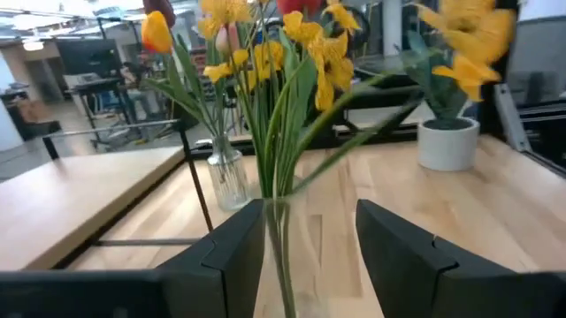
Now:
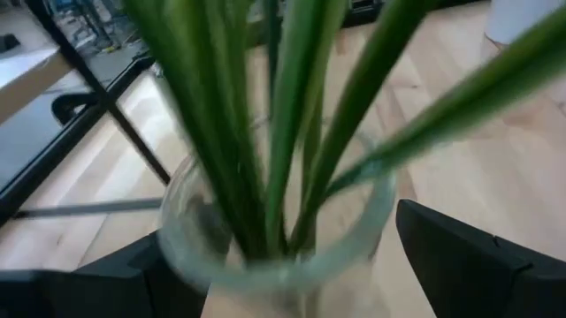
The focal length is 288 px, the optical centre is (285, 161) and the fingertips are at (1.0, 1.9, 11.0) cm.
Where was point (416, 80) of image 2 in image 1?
[370, 183]
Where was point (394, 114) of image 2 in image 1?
[353, 201]
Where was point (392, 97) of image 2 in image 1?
[354, 191]
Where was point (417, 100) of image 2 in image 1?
[369, 195]
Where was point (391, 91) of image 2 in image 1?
[353, 188]
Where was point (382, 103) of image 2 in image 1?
[346, 194]
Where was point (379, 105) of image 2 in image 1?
[344, 195]
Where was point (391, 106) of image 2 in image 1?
[351, 196]
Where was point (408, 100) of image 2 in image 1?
[363, 195]
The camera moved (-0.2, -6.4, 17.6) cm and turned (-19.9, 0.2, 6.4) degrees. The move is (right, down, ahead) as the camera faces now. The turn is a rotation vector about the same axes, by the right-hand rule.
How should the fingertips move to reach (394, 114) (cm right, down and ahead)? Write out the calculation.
Match in image 1: (353, 201)
Lens distortion: small
Without the rotation = (353, 201) rotated by (19.9, -0.2, -6.4) degrees = (351, 92)
Parallax in x = 351 - 394 = -43 px
Pixels from centre = 351 - 285 = 66 px
Depth = (focal length * move right - pixels from centre * move ahead) / parallax = (288 * (-0.2) - 66 * 17.6) / (-43) = (-57.6 - 1161.6) / (-43) = -1219.2 / (-43) = 28.4 cm
Right of the camera ≈ 10.9 cm
Down from the camera ≈ -4.7 cm
From the fingertips = (right, down, depth) - fingertips = (10.9, -4.7, 28.4) - (1.0, 1.9, 11.0) = (9.9, -6.6, 17.4) cm
Between the fingers? no
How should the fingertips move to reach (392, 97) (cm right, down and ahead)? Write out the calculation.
Match in image 1: (354, 191)
Lens distortion: small
Without the rotation = (354, 191) rotated by (19.9, -0.2, -6.4) degrees = (352, 81)
Parallax in x = 352 - 392 = -40 px
Pixels from centre = 352 - 285 = 67 px
Depth = (focal length * move right - pixels from centre * move ahead) / parallax = (288 * (-0.2) - 67 * 17.6) / (-40) = (-57.6 - 1179.2) / (-40) = -1236.8 / (-40) = 30.9 cm
Right of the camera = (x - centre x) * depth / focal length = (392 - 285) * 30.9 / 288 = 11.5 cm
Down from the camera = (y - centre y) * depth / focal length = (97 - 161) * 30.9 / 288 = -6.9 cm
From the fingertips = (right, down, depth) - fingertips = (11.5, -6.9, 30.9) - (1.0, 1.9, 11.0) = (10.5, -8.8, 19.9) cm
Between the fingers? no
